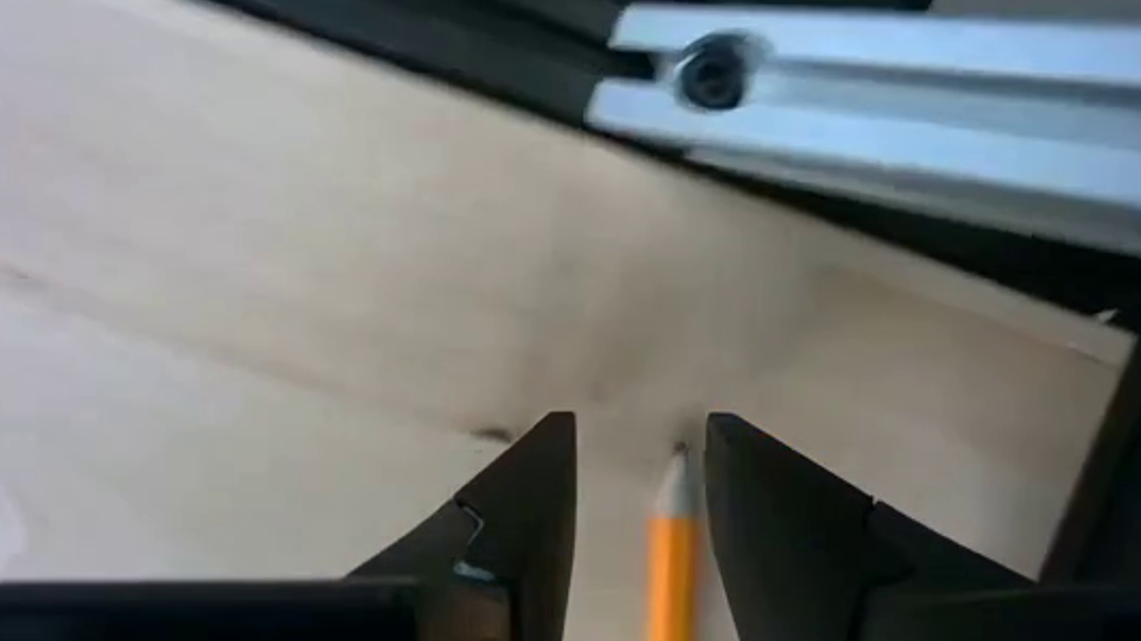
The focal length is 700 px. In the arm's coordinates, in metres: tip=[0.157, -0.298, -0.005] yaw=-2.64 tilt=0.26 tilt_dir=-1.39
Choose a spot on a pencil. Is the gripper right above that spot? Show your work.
Pencil: at (674, 513)
Where the gripper would land: (642, 428)
Offset right in the picture ~ 0.005 m
Offset up in the picture ~ -0.015 m
Picture right, in the arm's axes = (cos(yaw), sin(yaw)) = (cos(-2.64), sin(-2.64)) = (-0.877, -0.481)
Picture up, in the arm's axes = (-sin(yaw), cos(yaw)) = (0.481, -0.877)
Move = offset right * picture right + offset up * picture up = 0.005 * (-0.877, -0.481) + (-0.015) * (0.481, -0.877) = (-0.012, 0.011) m
Goal = tip + move = (0.157, -0.298) + (-0.012, 0.011) = (0.145, -0.287) m
Distance to move = sqrt((-0.012)**2 + 0.011**2) = 0.016 m
Lined up (within 0.02 m)? 0.016 < 0.02, so yes
